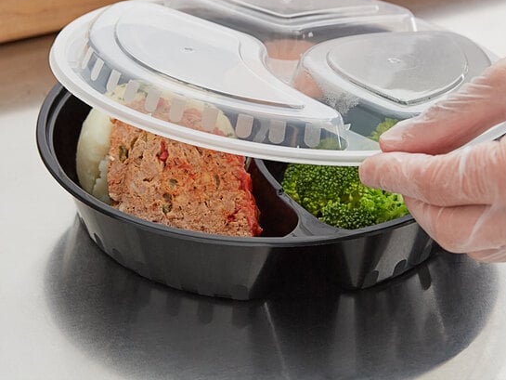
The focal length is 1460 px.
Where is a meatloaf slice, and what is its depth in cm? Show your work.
Pixel: (180, 184)
Edge pixels: (110, 154), (258, 216)
Apparent size = √((258 - 110)² + (216 - 154)²) = 160 px
Actual size ≈ 7.6 cm
Depth = focal length · actual size / apparent size = 1460 · 7.6 / 160 = 69.3 cm
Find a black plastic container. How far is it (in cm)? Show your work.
Pixel: (218, 250)
Edge pixels: (48, 169), (413, 267)
Apparent size = √((413 - 48)² + (267 - 169)²) = 378 px
Actual size ≈ 17.8 cm
Depth = focal length · actual size / apparent size = 1460 · 17.8 / 378 = 68.8 cm
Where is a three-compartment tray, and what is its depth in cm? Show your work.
Pixel: (264, 111)
Edge pixels: (37, 125), (498, 129)
Apparent size = √((498 - 37)² + (129 - 125)²) = 461 px
Actual size ≈ 21.6 cm
Depth = focal length · actual size / apparent size = 1460 · 21.6 / 461 = 68.4 cm
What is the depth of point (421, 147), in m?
0.629
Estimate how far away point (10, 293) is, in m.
0.711
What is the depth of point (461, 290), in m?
0.717
